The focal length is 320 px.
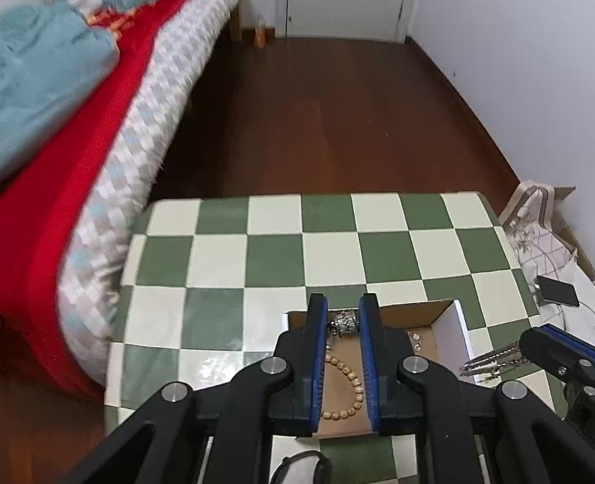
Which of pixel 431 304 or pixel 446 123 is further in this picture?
pixel 446 123

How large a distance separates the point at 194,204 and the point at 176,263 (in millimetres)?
102

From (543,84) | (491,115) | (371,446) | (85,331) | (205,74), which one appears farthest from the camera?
(205,74)

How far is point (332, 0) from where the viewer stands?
1.677 m

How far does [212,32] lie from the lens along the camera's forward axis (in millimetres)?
975

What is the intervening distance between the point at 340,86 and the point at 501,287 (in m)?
1.416

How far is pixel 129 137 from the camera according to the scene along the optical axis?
0.540m

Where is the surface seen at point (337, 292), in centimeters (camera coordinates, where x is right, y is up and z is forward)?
(4.8, -6.2, 38.7)

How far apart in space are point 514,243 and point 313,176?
0.700 metres

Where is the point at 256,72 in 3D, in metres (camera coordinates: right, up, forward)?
(-0.250, 0.911, 1.578)

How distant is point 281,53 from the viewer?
1.730m

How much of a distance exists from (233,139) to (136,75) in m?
0.620

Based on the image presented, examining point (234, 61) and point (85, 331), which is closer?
point (85, 331)

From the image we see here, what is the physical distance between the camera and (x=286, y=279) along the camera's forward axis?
15.64 inches

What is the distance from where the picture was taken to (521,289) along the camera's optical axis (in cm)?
37.9

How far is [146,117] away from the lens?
586 millimetres

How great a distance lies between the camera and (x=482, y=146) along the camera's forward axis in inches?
49.41

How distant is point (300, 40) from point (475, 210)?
6.394 ft

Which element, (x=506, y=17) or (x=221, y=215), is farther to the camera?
(x=506, y=17)

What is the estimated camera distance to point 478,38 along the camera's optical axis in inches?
43.52

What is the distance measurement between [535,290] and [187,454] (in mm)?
853

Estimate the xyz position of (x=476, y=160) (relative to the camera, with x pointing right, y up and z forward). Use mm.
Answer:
(771, 348, 1210)

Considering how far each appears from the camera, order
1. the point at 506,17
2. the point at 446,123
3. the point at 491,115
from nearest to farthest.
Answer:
the point at 506,17 < the point at 491,115 < the point at 446,123
